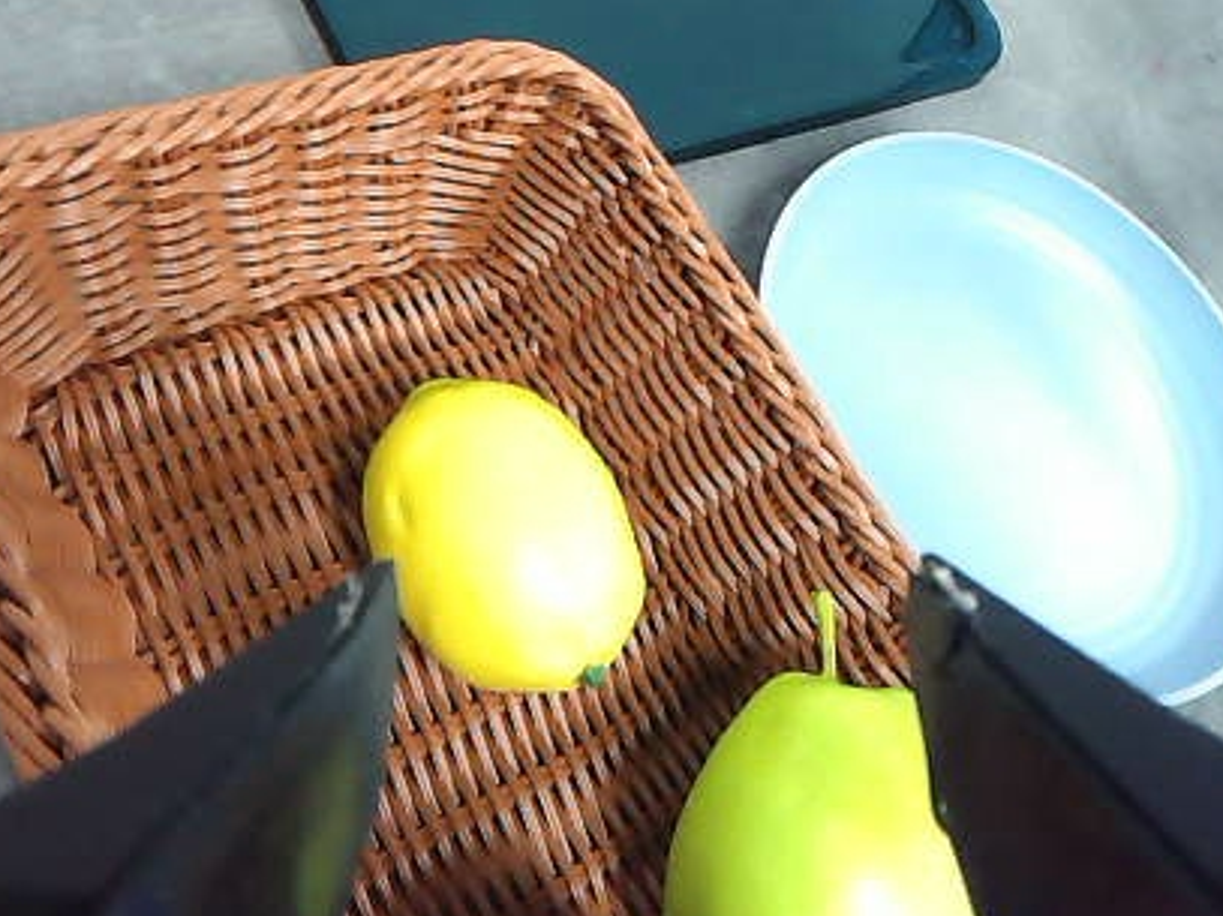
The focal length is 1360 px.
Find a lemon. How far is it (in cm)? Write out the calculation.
Location: (497, 515)
Endpoints: (433, 383), (570, 684)
Apparent size = sqrt((570 - 433)^2 + (684 - 383)^2) = 331 px
True size: about 7.5 cm
Depth = focal length * true size / apparent size = 1360 * 7.5 / 331 = 30.8 cm
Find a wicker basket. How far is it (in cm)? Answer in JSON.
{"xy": [130, 334], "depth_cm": 33.4}
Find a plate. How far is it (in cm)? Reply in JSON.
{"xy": [1050, 403], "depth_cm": 47.2}
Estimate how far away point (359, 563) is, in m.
0.333
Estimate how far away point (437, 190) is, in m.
0.373
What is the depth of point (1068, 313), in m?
0.497
